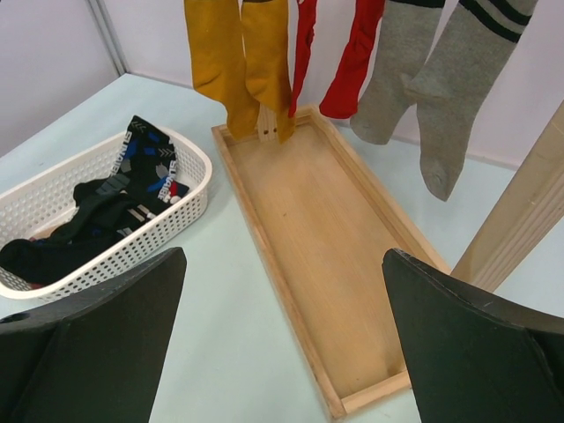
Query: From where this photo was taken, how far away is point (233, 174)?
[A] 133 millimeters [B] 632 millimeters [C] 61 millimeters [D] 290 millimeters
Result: B
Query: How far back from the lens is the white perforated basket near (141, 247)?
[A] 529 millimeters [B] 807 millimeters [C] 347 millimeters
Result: A
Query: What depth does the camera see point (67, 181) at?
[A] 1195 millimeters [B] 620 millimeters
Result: B
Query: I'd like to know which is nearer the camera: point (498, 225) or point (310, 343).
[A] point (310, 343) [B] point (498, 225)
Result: B
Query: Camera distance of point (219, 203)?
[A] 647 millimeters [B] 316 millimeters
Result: A
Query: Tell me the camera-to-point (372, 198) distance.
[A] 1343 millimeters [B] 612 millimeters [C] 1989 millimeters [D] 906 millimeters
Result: B
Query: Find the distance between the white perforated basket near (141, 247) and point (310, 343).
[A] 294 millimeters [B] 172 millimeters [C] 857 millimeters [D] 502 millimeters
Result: A
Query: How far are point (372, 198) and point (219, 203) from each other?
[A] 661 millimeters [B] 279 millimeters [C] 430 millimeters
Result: B
